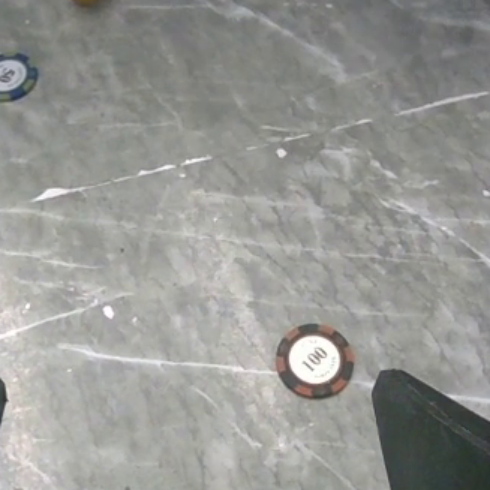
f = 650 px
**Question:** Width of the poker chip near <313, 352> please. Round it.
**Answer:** 4 centimeters

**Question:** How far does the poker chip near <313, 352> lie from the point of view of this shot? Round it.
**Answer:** 34 centimeters

